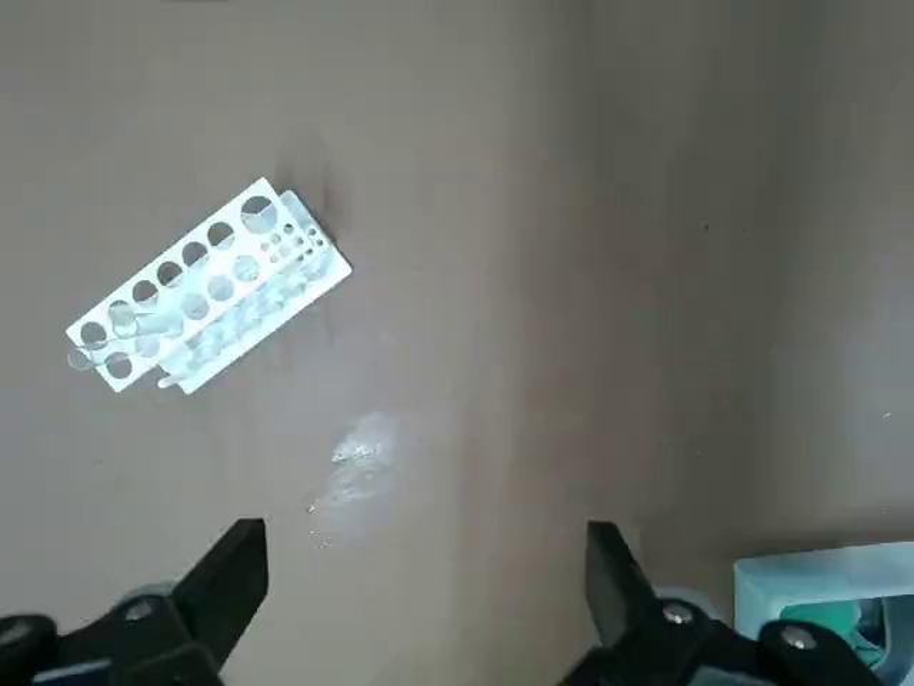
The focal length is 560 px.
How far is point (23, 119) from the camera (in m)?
0.534
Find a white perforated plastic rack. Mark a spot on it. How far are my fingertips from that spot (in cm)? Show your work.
Where the fingertips would meet: pixel (430, 531), depth: about 15.6 cm
White perforated plastic rack: pixel (259, 260), depth: about 46.7 cm
Forward = object depth - fingertip depth = 46.7 - 15.6 = 31.1 cm
Right of the fingertips: about -16.1 cm
Down from the fingertips: about -12.7 cm
Total distance = sqrt(forward^2 + right^2 + down^2) = sqrt(31.1^2 + (-16.1)^2 + (-12.7)^2) = 37.3 cm
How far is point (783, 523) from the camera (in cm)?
62.3
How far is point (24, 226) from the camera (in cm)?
55.2
